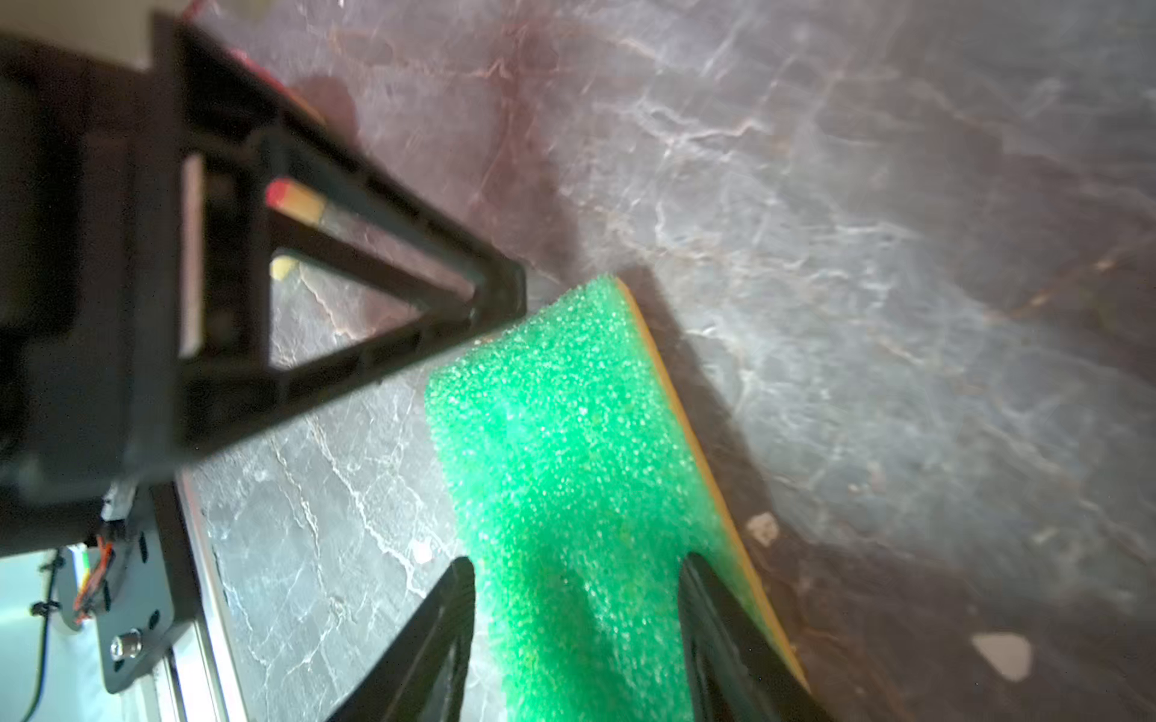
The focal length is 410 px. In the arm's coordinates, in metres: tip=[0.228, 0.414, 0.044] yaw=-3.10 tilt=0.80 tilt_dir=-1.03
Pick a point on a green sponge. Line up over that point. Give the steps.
Green sponge: pixel (562, 425)
Spot straight below the gripper: (588, 566)
Gap right in the image ≈ -0.007 m
Gap up in the image ≈ 0.034 m
Image right, in the arm's axes = (cos(yaw), sin(yaw)) = (cos(-3.10), sin(-3.10)) = (-0.999, -0.042)
Image up, in the arm's axes = (-sin(yaw), cos(yaw)) = (0.042, -0.999)
Move = gap right × image right + gap up × image up = -0.007 × (-0.999, -0.042) + 0.034 × (0.042, -0.999) = (0.008, -0.034) m
Target = tip + move = (0.228, 0.414) + (0.008, -0.034) = (0.236, 0.380) m
Distance to move = √(0.008² + (-0.034)²) = 0.035 m
Lined up before the move (within 0.02 m)? 0.035 ≥ 0.02, so no
